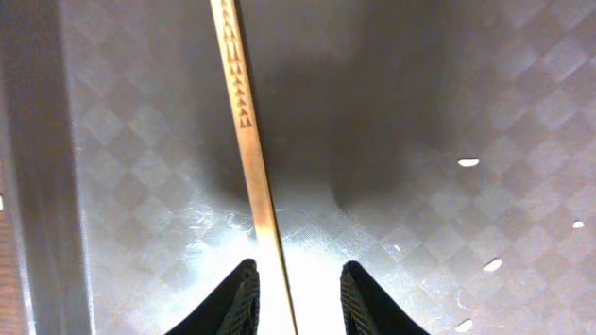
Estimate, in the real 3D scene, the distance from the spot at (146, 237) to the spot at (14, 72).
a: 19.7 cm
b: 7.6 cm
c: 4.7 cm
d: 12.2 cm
b
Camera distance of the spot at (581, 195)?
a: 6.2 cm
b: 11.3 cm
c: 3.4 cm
b
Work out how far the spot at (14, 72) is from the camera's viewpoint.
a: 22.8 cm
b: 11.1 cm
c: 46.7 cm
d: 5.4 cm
b
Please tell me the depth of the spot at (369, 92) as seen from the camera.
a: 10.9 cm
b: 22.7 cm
a
